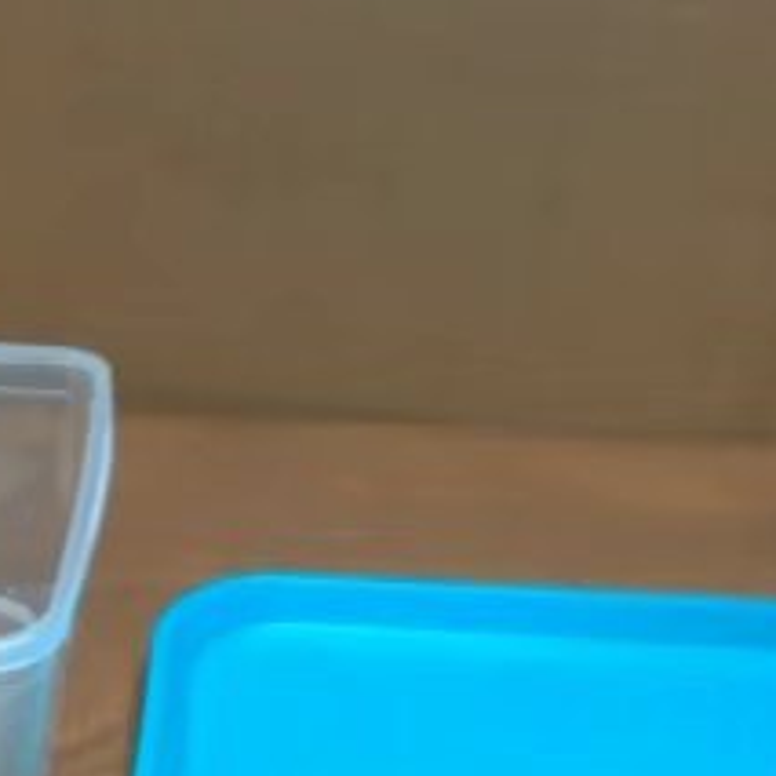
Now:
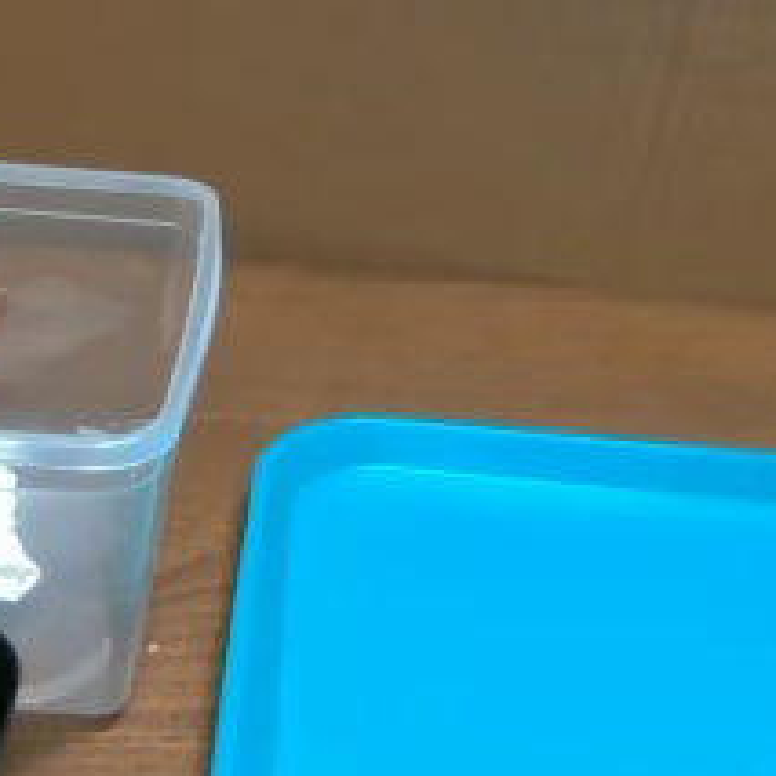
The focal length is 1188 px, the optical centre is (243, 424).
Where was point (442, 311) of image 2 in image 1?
[339, 456]
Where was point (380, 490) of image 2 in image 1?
[280, 648]
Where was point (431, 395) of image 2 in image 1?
[329, 544]
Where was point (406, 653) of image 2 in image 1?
out of view
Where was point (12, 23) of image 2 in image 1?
out of view
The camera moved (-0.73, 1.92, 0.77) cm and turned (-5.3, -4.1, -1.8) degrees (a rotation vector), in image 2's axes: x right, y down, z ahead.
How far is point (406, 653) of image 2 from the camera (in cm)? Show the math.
Match in image 1: out of view, so can't triangulate
Depth ≈ 35.9 cm
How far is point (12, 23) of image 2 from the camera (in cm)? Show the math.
Match in image 1: out of view, so can't triangulate
Depth ≈ 56.4 cm
